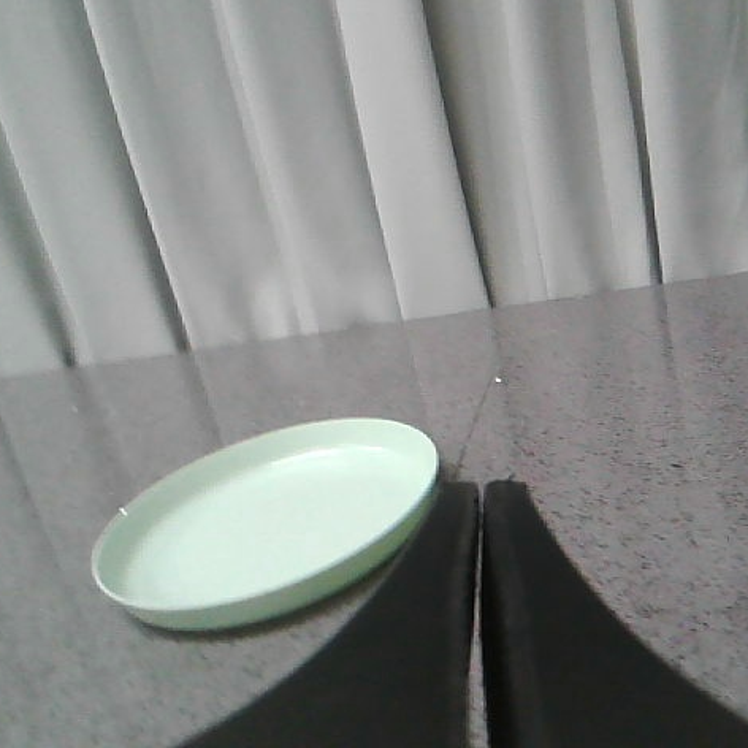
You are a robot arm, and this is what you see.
Projected onto the approach axis, the distance from the fingertips to the plate comes to 279mm.
The left/right gap between the gripper fingers and the plate measures 117mm left.
